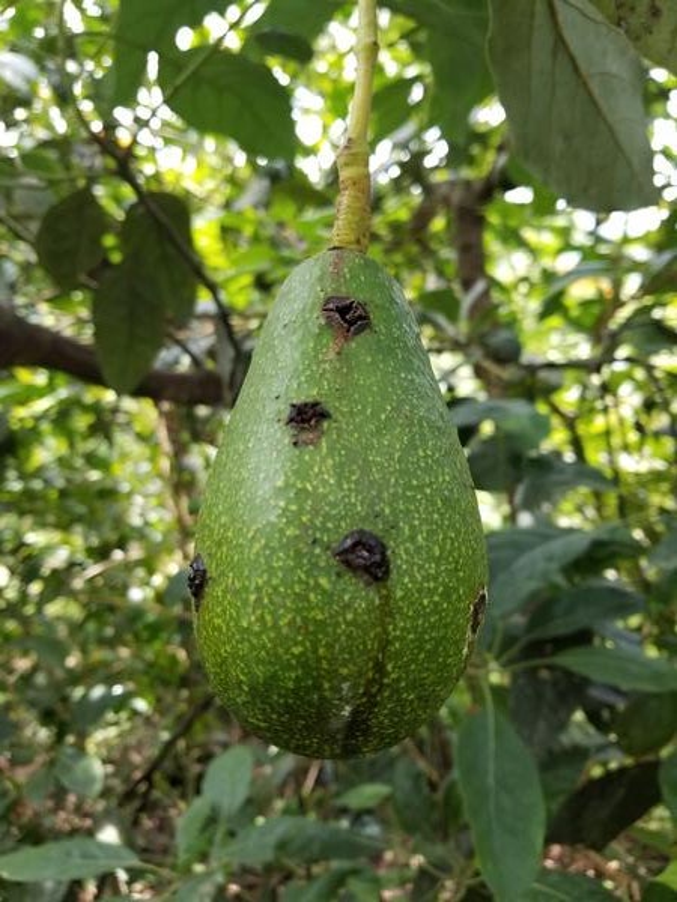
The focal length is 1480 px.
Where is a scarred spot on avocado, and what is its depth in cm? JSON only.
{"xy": [197, 581], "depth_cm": 39.4}
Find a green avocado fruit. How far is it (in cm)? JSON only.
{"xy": [339, 525], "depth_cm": 36.9}
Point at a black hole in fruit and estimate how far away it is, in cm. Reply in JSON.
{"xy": [364, 555], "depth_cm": 36.6}
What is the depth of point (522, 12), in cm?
44.0
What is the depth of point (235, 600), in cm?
37.7
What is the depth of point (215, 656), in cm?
38.5
